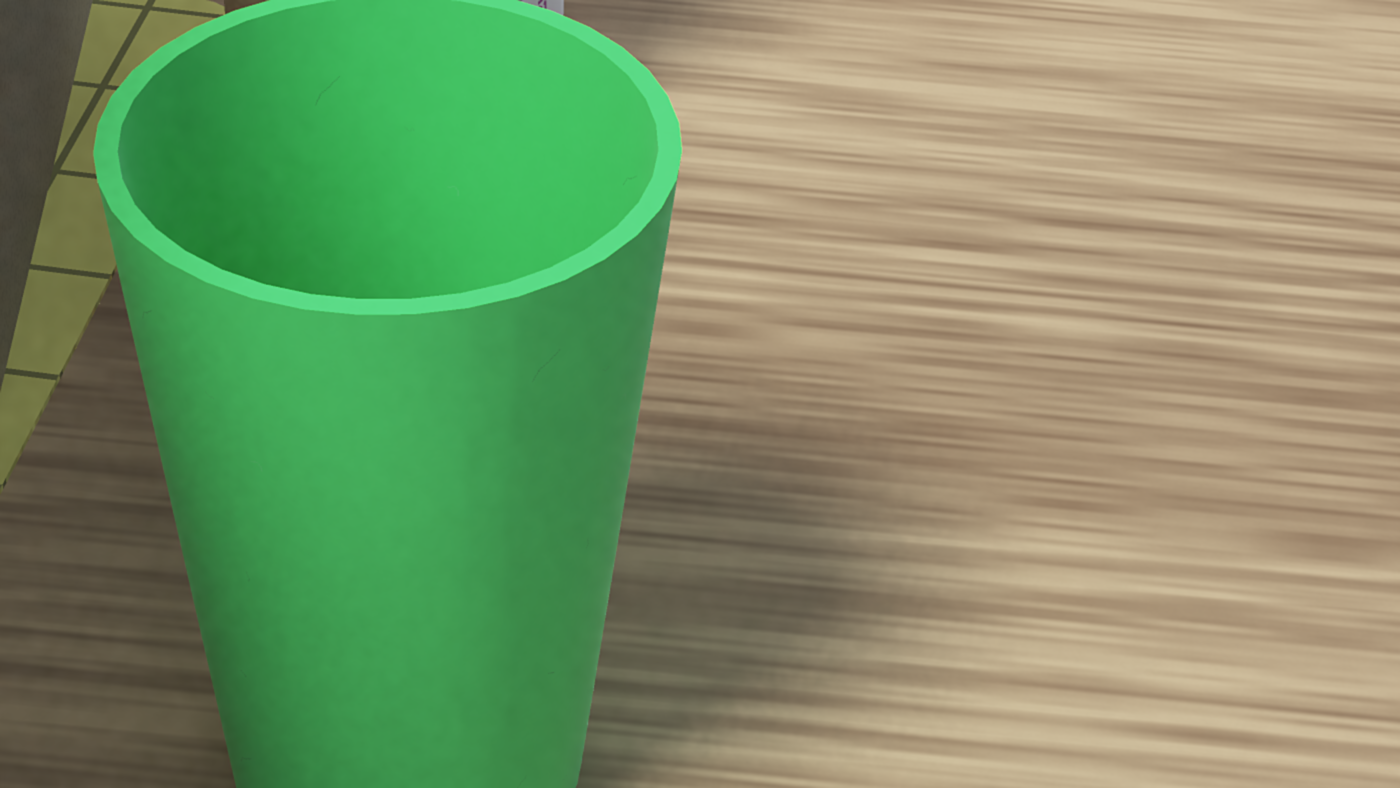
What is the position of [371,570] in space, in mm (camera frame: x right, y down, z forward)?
(-42, 23, 389)

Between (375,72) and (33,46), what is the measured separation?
0.489 ft

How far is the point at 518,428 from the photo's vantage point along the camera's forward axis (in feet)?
1.241

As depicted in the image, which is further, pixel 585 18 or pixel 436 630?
pixel 585 18

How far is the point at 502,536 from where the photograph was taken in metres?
0.391

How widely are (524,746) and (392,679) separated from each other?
0.028m

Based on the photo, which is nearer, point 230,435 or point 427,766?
point 230,435

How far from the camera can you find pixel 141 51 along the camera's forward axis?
602 mm

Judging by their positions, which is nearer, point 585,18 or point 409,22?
point 409,22

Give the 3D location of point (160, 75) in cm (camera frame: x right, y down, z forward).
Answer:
(-7.0, -4.2, 39.8)

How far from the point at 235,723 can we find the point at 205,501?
0.155 ft

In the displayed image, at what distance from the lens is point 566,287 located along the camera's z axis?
1.201ft

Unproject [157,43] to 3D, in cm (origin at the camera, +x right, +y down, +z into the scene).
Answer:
(-10.8, -7.0, 60.5)

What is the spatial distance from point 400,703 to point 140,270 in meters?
0.073

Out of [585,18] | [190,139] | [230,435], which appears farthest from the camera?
[585,18]

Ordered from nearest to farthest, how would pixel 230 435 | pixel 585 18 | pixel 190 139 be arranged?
pixel 230 435 → pixel 190 139 → pixel 585 18

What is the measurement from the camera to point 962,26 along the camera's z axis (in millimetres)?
624

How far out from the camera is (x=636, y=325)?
0.387 metres

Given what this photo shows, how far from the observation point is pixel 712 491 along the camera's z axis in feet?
1.662

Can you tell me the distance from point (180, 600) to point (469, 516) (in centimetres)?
11.1

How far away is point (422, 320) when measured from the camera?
36.0cm

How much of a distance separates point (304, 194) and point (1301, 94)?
255mm

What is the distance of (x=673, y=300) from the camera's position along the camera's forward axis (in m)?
0.547
